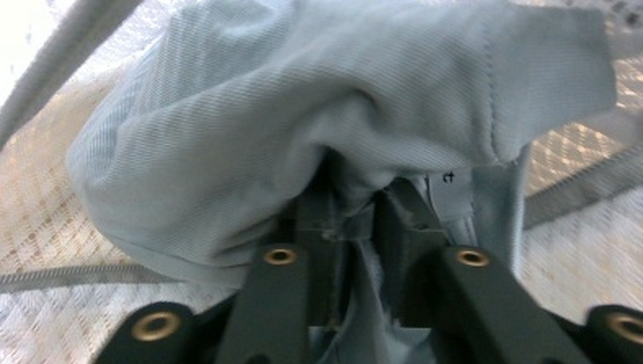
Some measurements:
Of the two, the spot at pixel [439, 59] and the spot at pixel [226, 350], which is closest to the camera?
spot at pixel [226, 350]
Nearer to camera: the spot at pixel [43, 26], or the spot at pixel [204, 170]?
spot at pixel [204, 170]
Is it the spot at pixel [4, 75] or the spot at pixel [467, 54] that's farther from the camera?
spot at pixel [4, 75]
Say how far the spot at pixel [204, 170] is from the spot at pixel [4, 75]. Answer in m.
0.181
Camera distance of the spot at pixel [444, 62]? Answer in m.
0.069
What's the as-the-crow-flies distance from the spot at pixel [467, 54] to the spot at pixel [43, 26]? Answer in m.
0.251
